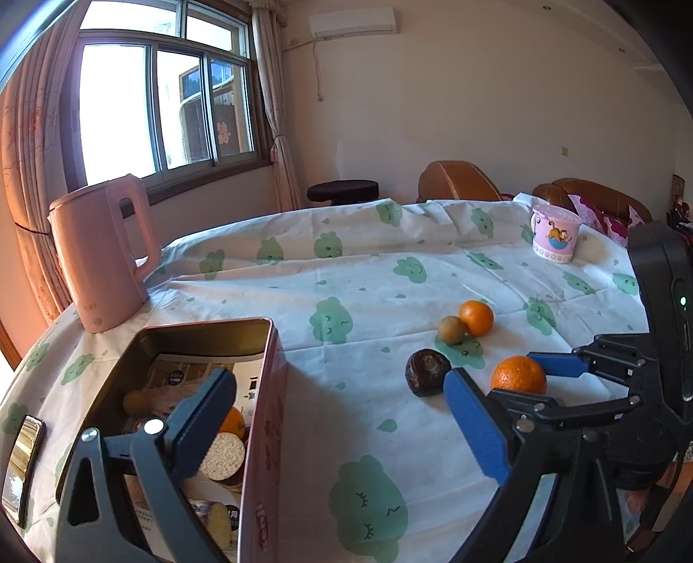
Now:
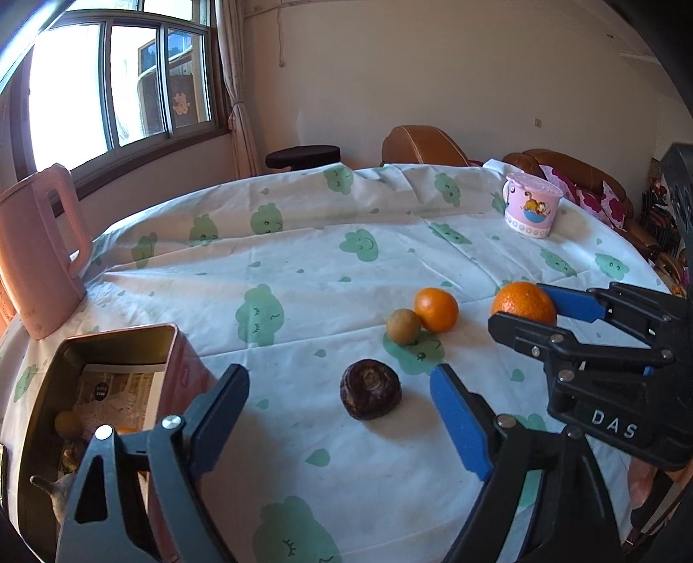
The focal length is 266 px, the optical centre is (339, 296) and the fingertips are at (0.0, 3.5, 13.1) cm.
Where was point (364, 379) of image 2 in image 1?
[425, 362]
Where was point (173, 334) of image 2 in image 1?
[268, 326]
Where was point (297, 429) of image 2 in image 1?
[369, 404]
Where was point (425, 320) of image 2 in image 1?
[468, 325]
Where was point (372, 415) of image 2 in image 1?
[431, 391]
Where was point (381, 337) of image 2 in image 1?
[433, 339]
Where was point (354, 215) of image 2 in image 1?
[404, 244]
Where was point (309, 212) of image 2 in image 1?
[365, 241]
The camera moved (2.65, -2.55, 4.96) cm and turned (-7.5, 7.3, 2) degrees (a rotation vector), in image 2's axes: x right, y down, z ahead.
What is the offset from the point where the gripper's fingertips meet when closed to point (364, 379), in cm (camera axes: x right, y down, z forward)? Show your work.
Match in image 1: (425, 362)
Lens distortion: small
Without the rotation = (425, 362) rotated by (7.5, -7.3, -2) degrees = (389, 322)
Disparity in y = 322 - 379 = -57 px
Pixels from centre = 322 - 296 = 26 px
Depth = (focal length * move down - pixels from centre * move ahead) / disparity = (266 * (-2.55) - 26 * 4.96) / (-57) = (-678.3 - 128.96) / (-57) = -807.26 / (-57) = 14.2 cm
Right of the camera ~ 1.4 cm
Down from the camera ~ 4.6 cm
Offset = (right, down, depth) - fingertips = (1.4, 4.6, 14.2) - (0.0, 3.5, 13.1) = (1.4, 1.1, 1.1) cm
Between the fingers? maybe
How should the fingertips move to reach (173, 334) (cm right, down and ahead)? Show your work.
Match in image 1: (268, 326)
Lens distortion: too large to triangulate
Estimated depth ~ 15.6 cm
Right of the camera ~ -11.4 cm
Down from the camera ~ 2.6 cm
Offset = (right, down, depth) - fingertips = (-11.4, 2.6, 15.6) - (0.0, 3.5, 13.1) = (-11.4, -0.9, 2.5) cm
Between the fingers? no
